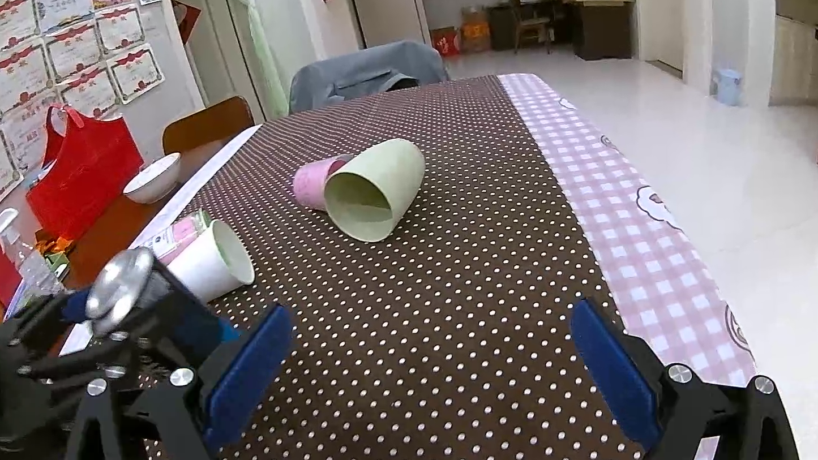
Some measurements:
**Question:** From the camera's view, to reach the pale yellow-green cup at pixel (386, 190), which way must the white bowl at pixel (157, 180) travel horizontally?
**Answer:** right

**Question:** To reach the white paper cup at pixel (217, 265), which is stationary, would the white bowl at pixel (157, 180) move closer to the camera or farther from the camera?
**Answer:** closer

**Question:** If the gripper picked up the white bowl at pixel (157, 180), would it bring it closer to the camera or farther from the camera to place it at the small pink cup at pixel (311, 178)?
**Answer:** closer

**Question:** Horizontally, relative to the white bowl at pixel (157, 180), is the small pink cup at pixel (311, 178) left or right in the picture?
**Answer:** right

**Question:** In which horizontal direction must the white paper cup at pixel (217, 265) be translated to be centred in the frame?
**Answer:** right

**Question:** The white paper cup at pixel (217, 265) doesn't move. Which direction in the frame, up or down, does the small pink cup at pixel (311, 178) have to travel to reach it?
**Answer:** down

